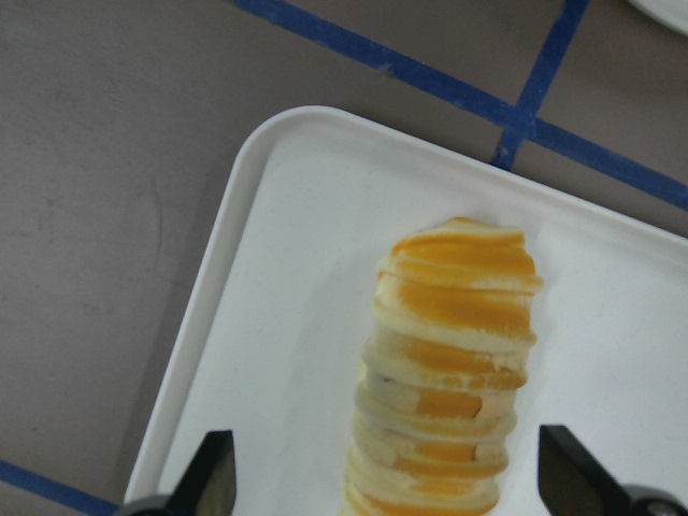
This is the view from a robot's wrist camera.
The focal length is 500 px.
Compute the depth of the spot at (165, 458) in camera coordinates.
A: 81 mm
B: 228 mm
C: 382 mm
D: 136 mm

B

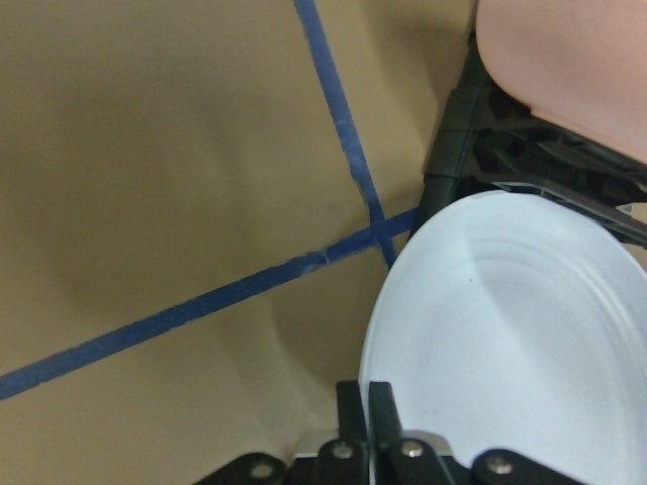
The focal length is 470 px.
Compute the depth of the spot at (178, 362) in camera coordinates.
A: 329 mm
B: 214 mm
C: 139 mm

B

